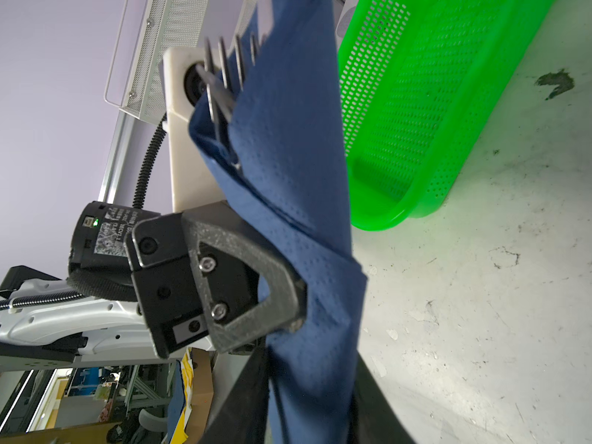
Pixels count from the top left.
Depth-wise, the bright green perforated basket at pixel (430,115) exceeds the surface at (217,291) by 229 mm.
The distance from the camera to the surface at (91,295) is 178 mm.
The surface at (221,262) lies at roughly 116 mm from the camera.
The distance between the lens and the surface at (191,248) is 118 mm.
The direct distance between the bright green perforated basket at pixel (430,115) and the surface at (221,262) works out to 357 mm.
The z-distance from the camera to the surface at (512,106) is 262 mm.
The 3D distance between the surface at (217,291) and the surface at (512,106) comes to 342 mm.
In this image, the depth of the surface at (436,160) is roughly 230 mm.
